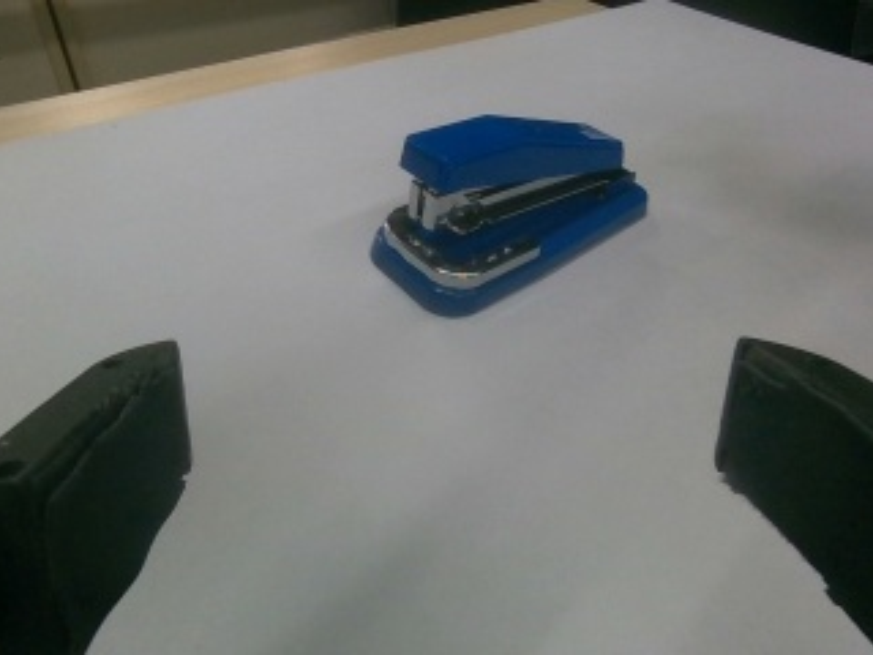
- Tell me the distance from the viewpoint to the stapler seen at 525,189. Report lengths in meters. Answer in a sentence.
- In this image, the depth of the stapler seen at 525,189 is roughly 0.244 m.
- how long is the stapler seen at 525,189
Report lengths in meters. Answer in a sentence.
- In real life, the stapler seen at 525,189 is about 0.113 m long.
- From this photo, how wide is the stapler seen at 525,189? Report lengths in meters. Answer in a sentence.
- The stapler seen at 525,189 has a width of 0.069 m.
